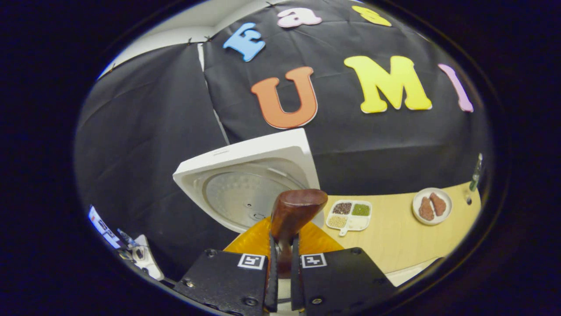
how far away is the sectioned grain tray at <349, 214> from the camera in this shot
It's roughly 44.1 centimetres from the lens.
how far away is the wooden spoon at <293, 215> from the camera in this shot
It's roughly 7.5 centimetres from the lens.
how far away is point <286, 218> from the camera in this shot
It's roughly 7.8 centimetres from the lens.
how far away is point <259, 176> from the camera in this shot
It's roughly 16.7 centimetres from the lens.
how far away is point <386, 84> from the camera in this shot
It's roughly 37.3 centimetres from the lens.
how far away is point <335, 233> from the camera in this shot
It's roughly 39.3 centimetres from the lens.
